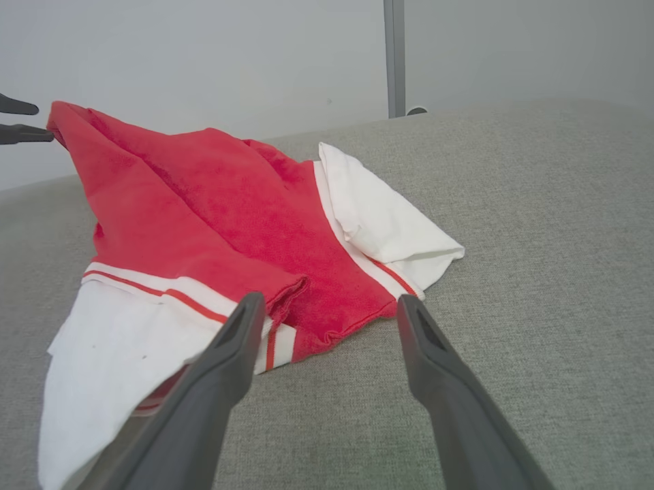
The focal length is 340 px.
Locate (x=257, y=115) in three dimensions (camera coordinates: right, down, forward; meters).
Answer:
(-0.126, -0.233, 0.608)

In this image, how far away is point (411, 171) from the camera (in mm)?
285

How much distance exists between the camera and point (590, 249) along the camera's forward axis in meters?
0.202

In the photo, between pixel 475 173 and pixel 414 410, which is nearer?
pixel 414 410

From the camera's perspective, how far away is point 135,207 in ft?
0.839

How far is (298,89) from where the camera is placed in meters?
0.578

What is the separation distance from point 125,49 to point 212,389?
64.3 centimetres

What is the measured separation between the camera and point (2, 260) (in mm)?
290

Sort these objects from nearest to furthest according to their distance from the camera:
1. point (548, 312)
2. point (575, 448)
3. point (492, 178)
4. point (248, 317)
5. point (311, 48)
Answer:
point (248, 317), point (575, 448), point (548, 312), point (492, 178), point (311, 48)

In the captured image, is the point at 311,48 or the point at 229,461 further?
the point at 311,48

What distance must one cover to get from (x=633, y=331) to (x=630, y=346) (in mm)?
10

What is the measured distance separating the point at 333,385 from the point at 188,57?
573 millimetres

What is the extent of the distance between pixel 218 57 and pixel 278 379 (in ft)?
1.779

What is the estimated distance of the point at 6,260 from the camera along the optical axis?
0.288 metres

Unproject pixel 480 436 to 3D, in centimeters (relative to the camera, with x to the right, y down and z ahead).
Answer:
(2.9, 3.6, 6.3)

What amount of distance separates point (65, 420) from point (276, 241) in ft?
0.490

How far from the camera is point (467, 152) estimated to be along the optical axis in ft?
0.979

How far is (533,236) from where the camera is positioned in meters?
0.215

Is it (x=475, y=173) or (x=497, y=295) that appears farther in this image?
(x=475, y=173)

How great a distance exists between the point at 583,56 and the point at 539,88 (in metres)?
0.082

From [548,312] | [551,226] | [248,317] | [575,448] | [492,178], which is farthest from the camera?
[492,178]

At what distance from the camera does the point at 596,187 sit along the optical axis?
243 mm

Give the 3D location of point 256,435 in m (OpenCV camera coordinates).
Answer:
(-0.033, 0.090, 0.159)
